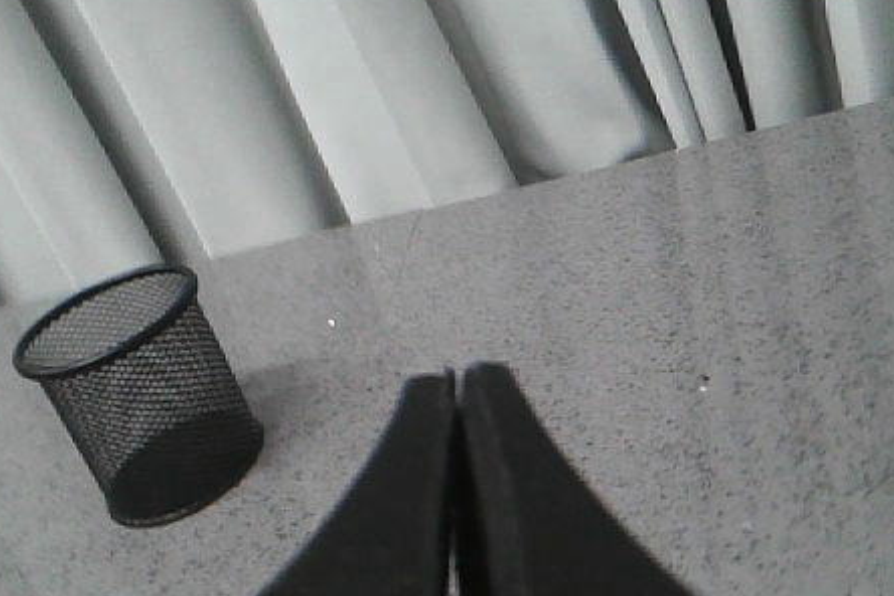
- Where does the bucket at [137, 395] sit, left or right, with respect to the gripper? Tell me briefly.
- Easy: left.
- Is the bucket still farther away than 40 cm along the line the tool tip is pointing?
- no
